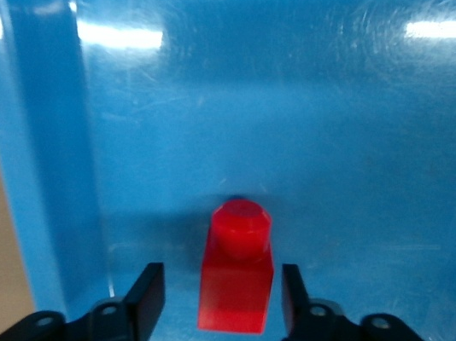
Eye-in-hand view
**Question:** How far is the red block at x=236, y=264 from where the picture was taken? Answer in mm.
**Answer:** Roughly 135 mm from the viewpoint.

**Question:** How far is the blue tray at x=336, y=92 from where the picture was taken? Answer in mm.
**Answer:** Roughly 138 mm from the viewpoint.

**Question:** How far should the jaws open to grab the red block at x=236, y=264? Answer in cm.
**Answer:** Maybe 2.9 cm.

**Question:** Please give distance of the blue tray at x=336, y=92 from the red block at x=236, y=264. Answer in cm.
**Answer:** It's about 8.2 cm.

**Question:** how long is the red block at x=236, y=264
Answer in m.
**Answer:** About 0.058 m.

